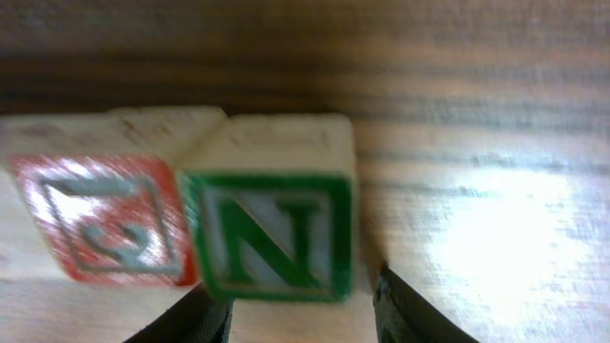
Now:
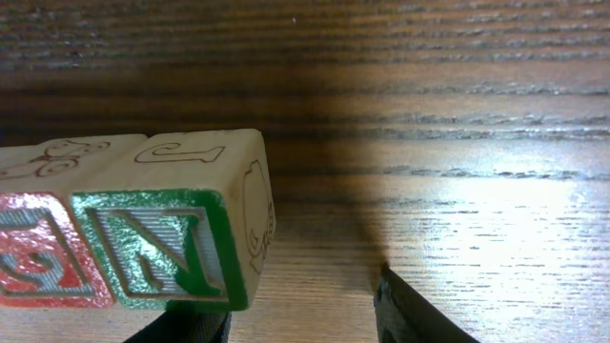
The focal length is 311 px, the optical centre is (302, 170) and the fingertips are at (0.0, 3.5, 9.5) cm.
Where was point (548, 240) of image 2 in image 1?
out of view
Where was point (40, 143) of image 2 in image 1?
[108, 111]
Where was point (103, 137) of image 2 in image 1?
[175, 109]
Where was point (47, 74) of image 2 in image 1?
[126, 37]
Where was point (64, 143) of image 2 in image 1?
[136, 113]
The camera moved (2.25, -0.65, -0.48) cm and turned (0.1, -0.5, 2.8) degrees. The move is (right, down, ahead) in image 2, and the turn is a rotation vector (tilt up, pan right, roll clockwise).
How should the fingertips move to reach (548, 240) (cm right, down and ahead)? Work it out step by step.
In image 1: out of view, so can't triangulate
Estimated depth ≈ 8.6 cm
Right of the camera ≈ 6.9 cm
Down from the camera ≈ 2.0 cm
From the fingertips = (right, down, depth) - fingertips = (6.9, 2.0, 8.6) - (0.0, 3.5, 9.5) = (6.9, -1.5, -0.9) cm
Would closing now pinch that exact spot? no
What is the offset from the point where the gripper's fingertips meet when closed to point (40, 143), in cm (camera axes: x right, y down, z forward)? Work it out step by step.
In image 1: (108, 111)
Lens distortion: small
Without the rotation = (108, 111) rotated by (-0.1, 0.5, -2.8) degrees = (109, 121)
Parallax in x = 109 - 40 = 69 px
Pixels from centre = 109 - 302 = -193 px
Depth = (focal length × move right - pixels from centre × move ahead) / parallax = (311 × 2.25 - (-193) × (-0.48)) / 69 = (699.75 - 92.64) / 69 = 607.11 / 69 = 8.8 cm
Right of the camera = (x - centre x) × depth / focal length = (40 - 302) × 8.8 / 311 = -7.4 cm
Down from the camera = (y - centre y) × depth / focal length = (143 - 170) × 8.8 / 311 = -0.8 cm
From the fingertips = (right, down, depth) - fingertips = (-7.4, -0.8, 8.8) - (0.0, 3.5, 9.5) = (-7.4, -4.3, -0.7) cm
Would closing now pinch that exact spot? no
